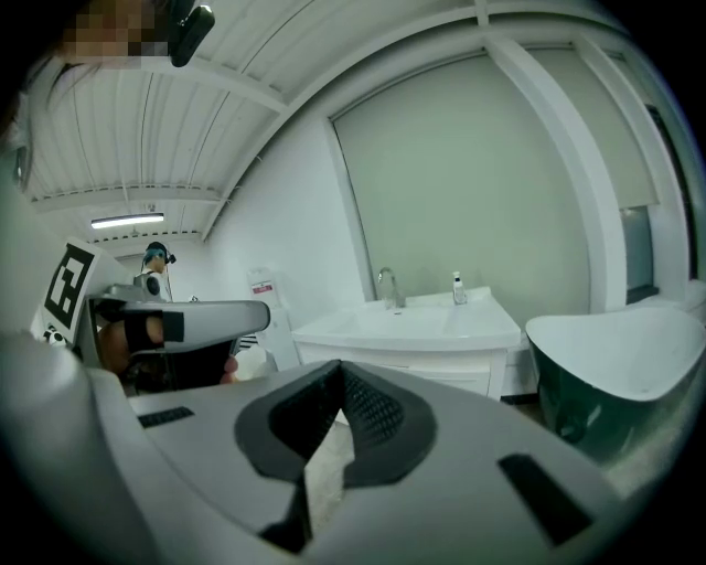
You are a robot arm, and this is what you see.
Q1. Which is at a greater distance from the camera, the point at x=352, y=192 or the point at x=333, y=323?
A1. the point at x=352, y=192

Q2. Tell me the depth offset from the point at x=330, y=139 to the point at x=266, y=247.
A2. roughly 0.60 metres

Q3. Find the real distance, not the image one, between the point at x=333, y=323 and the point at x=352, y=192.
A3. roughly 1.00 metres

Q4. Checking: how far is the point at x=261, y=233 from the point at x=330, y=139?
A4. roughly 1.22 metres

